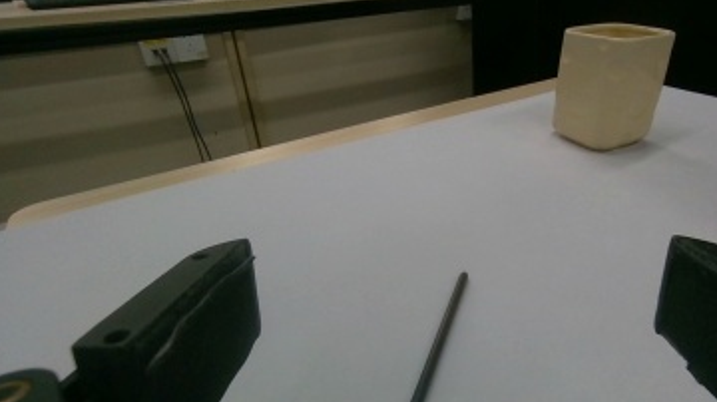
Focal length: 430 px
In the real scene, the cup located at [612, 84] and the brush located at [437, 351] are separated by 314 mm, point to point.
The cup located at [612, 84] is approximately 97 mm in width.
The brush located at [437, 351] lies at roughly 226 mm from the camera.
